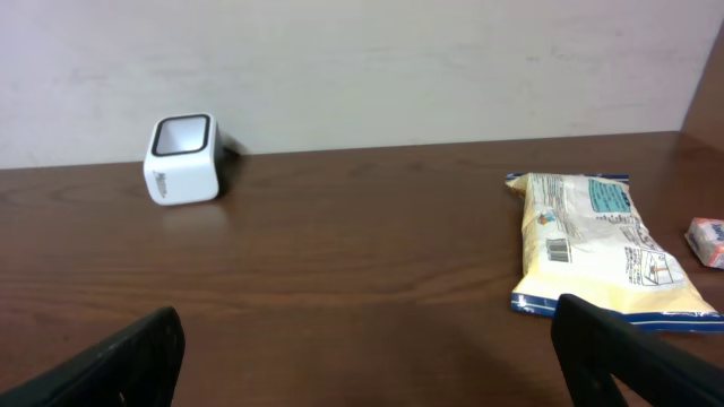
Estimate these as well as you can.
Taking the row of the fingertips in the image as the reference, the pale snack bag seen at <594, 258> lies above it.
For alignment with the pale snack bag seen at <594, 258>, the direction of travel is right.
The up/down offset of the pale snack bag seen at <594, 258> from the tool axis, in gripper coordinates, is 95 millimeters down.
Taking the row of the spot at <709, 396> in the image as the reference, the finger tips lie above it.
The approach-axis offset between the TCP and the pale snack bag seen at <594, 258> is 182 millimeters.
